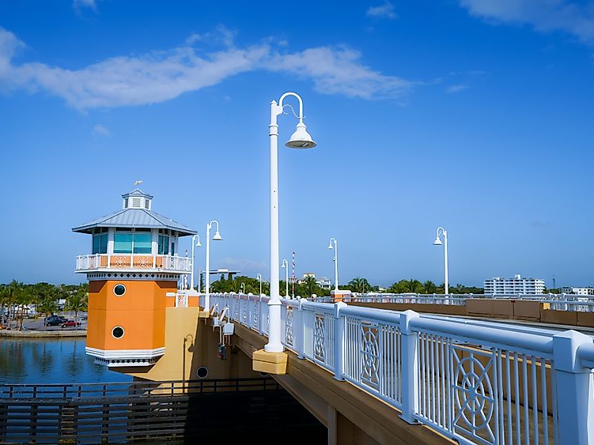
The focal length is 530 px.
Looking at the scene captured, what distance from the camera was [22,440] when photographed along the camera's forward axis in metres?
23.1

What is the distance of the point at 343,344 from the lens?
6.93 m

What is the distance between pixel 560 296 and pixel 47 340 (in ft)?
234

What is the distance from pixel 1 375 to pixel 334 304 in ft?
158

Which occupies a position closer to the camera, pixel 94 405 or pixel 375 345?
pixel 375 345

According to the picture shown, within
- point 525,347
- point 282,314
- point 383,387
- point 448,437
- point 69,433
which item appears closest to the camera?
point 525,347

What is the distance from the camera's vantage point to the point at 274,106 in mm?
9621

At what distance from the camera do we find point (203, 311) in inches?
1098

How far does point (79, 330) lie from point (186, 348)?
57704 mm

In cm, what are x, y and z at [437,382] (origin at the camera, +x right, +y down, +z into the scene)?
(120, 137, 453)

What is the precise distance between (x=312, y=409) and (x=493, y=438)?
5.09m

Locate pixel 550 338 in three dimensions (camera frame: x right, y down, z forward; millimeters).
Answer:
(1533, 704, 3229)

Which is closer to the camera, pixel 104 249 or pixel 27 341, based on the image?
pixel 104 249

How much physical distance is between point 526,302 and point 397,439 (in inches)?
510

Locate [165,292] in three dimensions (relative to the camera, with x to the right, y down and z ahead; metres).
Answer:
(-6.67, 3.57, 26.84)

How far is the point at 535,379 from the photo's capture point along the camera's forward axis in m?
3.34

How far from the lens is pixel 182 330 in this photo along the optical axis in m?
27.1

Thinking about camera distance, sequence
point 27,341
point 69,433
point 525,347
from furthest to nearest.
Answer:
1. point 27,341
2. point 69,433
3. point 525,347

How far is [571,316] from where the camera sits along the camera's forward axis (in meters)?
14.5

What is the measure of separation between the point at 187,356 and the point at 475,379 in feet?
82.4

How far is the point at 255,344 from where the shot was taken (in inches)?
521

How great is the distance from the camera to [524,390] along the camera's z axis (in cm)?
337
